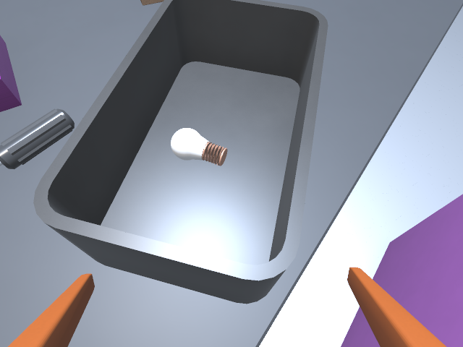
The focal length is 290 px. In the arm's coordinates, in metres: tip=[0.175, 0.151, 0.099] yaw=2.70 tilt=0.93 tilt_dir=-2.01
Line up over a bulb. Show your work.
Bulb: pixel (196, 147)
Going straight down, the gripper lands at: (221, 310)
Gap right in the picture: about -0.019 m
Gap up in the picture: about 0.122 m
Picture right, in the arm's axes = (cos(yaw), sin(yaw)) = (cos(2.70), sin(2.70)) = (-0.904, 0.427)
Picture up, in the arm's axes = (-sin(yaw), cos(yaw)) = (-0.427, -0.904)
Move = gap right * picture right + gap up * picture up = -0.019 * (-0.904, 0.427) + 0.122 * (-0.427, -0.904) = (-0.035, -0.118) m
New position = tip + move = (0.175, 0.151) + (-0.035, -0.118) = (0.140, 0.033) m
Length of the move = sqrt((-0.035)^2 + (-0.118)^2) = 0.123 m
Lined up already (within 0.02 m)? 0.123 >= 0.02, so no
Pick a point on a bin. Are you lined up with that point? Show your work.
Bin: pixel (197, 203)
Going straight down, the gripper lands at: (221, 310)
Gap right in the picture: about -0.018 m
Gap up in the picture: about 0.081 m
Picture right, in the arm's axes = (cos(yaw), sin(yaw)) = (cos(2.70), sin(2.70)) = (-0.904, 0.427)
Picture up, in the arm's axes = (-sin(yaw), cos(yaw)) = (-0.427, -0.904)
Move = gap right * picture right + gap up * picture up = -0.018 * (-0.904, 0.427) + 0.081 * (-0.427, -0.904) = (-0.018, -0.081) m
New position = tip + move = (0.175, 0.151) + (-0.018, -0.081) = (0.157, 0.070) m
Length of the move = sqrt((-0.018)^2 + (-0.081)^2) = 0.083 m
Lined up (within 0.02 m)? 0.083 >= 0.02, so no
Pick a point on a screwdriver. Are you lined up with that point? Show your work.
Screwdriver: pixel (19, 148)
Going straight down, the gripper lands at: (221, 310)
Gap right in the picture: about -0.169 m
Gap up in the picture: about 0.127 m
Picture right, in the arm's axes = (cos(yaw), sin(yaw)) = (cos(2.70), sin(2.70)) = (-0.904, 0.427)
Picture up, in the arm's axes = (-sin(yaw), cos(yaw)) = (-0.427, -0.904)
Move = gap right * picture right + gap up * picture up = -0.169 * (-0.904, 0.427) + 0.127 * (-0.427, -0.904) = (0.099, -0.187) m
New position = tip + move = (0.175, 0.151) + (0.099, -0.187) = (0.274, -0.036) m
Length of the move = sqrt(0.099^2 + (-0.187)^2) = 0.212 m
Lined up (within 0.02 m)? 0.212 >= 0.02, so no
